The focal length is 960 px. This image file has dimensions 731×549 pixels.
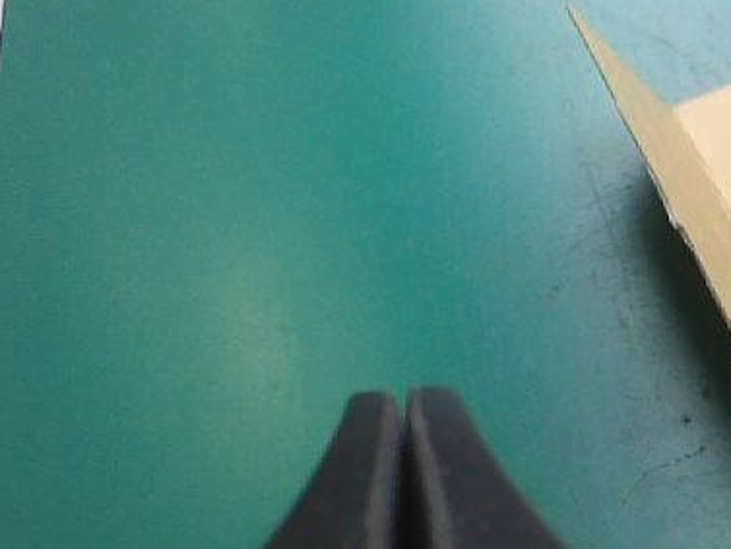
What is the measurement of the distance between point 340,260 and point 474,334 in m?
0.079

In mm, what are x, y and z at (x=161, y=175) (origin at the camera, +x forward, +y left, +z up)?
(519, 110, 54)

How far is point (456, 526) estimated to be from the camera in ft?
0.281

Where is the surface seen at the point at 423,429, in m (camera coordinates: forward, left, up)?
(0.104, -0.006, -0.017)

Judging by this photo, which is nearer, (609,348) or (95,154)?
(609,348)

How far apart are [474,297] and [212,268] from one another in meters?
0.136

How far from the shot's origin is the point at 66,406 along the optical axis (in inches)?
18.50

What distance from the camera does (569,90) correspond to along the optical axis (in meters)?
0.459

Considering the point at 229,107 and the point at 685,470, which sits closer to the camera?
the point at 685,470

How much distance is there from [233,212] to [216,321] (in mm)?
61

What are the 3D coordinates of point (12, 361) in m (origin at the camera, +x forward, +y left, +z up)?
(0.493, 0.176, -0.043)

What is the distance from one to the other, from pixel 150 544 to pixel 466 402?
14.8 centimetres

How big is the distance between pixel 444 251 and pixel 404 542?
34.6 cm

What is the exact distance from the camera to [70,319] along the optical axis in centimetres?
49.5

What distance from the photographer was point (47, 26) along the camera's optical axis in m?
0.609

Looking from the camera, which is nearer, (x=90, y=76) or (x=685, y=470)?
(x=685, y=470)

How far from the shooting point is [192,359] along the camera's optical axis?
45.9 cm

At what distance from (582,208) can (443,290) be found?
73mm

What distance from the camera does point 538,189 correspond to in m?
0.439

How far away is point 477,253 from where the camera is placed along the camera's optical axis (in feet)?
1.425

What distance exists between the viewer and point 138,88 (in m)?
0.557
